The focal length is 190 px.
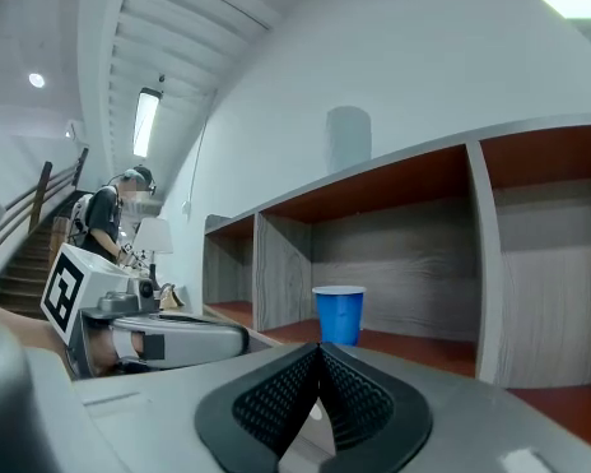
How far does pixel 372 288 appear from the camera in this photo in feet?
0.960

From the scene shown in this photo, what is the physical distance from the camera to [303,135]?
0.487 metres

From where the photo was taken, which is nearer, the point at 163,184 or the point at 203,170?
the point at 203,170

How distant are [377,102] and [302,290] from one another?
411 mm

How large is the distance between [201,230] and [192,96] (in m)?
1.698

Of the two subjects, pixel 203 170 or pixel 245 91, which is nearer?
pixel 245 91

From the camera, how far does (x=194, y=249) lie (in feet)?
3.819

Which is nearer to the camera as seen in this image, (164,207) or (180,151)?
(180,151)

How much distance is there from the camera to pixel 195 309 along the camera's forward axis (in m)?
1.056

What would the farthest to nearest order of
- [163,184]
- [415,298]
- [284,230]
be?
[163,184], [284,230], [415,298]

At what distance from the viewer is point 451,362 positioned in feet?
0.440

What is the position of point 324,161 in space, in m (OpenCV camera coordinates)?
(0.061, -0.169, 0.416)

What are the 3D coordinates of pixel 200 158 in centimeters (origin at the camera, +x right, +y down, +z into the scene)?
(-75.1, -61.0, 142.6)

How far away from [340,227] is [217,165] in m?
0.932

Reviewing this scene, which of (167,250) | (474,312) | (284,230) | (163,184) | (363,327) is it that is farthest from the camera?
(163,184)

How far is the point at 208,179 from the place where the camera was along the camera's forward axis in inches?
44.23

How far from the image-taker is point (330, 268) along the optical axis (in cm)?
36.5

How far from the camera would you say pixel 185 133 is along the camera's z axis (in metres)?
2.306

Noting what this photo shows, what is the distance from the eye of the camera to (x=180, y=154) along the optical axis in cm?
266.4

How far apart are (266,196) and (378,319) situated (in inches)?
17.66

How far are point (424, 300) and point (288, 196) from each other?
24.6cm

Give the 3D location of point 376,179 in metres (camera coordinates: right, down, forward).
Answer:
(0.089, -0.066, 0.199)

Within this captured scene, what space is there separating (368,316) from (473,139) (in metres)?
0.282
